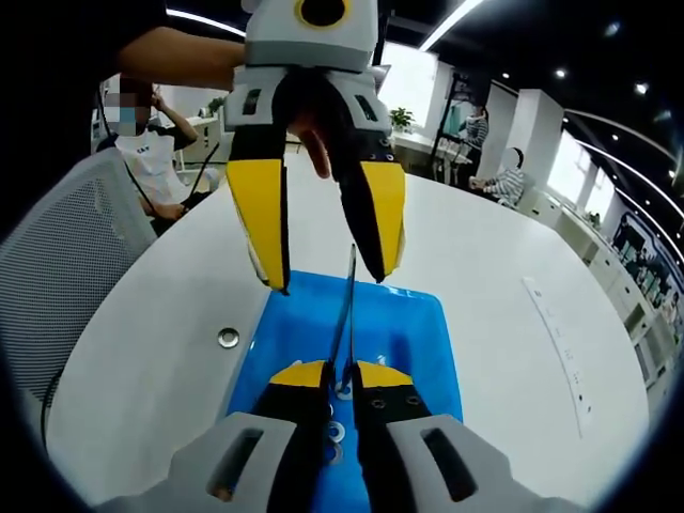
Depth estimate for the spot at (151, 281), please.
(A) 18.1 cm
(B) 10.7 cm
A
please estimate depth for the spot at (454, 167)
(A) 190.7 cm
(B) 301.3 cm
A
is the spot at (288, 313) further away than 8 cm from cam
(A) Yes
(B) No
A
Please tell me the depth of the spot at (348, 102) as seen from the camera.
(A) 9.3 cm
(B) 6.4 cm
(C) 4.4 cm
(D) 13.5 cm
A
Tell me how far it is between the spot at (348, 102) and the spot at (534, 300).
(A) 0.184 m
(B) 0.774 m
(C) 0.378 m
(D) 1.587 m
C
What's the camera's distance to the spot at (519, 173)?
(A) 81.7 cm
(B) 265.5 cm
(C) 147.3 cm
C
